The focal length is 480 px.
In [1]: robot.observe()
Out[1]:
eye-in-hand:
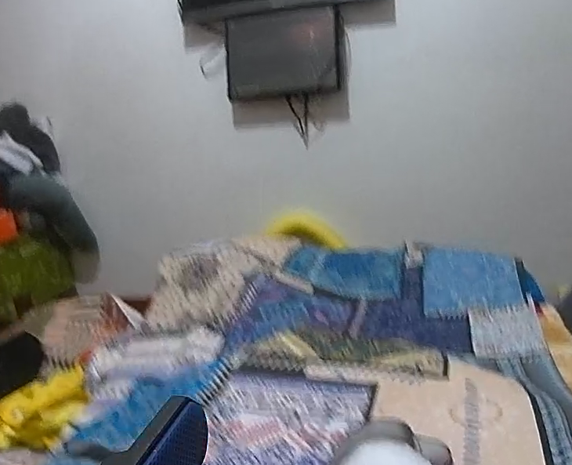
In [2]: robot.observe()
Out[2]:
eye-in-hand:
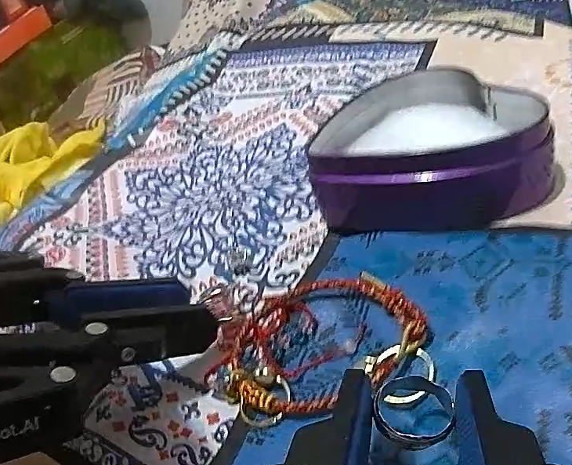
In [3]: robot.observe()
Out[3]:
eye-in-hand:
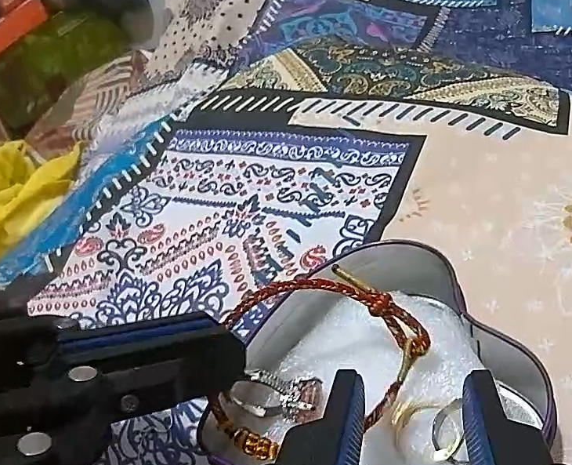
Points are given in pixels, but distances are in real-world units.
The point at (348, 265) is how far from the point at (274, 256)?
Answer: 6.3 cm
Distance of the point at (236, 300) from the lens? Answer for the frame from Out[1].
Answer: It's 84.9 cm away.
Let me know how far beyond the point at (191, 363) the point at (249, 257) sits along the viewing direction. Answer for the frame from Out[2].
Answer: 4.1 cm more distance.
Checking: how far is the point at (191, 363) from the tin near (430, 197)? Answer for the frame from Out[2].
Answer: Just about 10.8 cm.
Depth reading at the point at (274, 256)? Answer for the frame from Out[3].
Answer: About 23.1 cm from the camera.
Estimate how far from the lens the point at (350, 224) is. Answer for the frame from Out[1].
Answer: The point at (350, 224) sits about 170.4 cm away.
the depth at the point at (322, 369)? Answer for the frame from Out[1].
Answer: Depth: 53.8 cm.
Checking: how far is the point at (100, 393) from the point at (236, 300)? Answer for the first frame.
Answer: Just about 29.5 cm.
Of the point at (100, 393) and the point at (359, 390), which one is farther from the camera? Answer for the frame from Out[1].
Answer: That's the point at (100, 393).
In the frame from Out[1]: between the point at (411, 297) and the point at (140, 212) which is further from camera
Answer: The point at (140, 212), I'd say.
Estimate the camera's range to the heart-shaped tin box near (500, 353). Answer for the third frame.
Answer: Approximately 12.6 cm.
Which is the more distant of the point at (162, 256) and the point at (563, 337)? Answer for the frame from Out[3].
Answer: It would be the point at (162, 256).
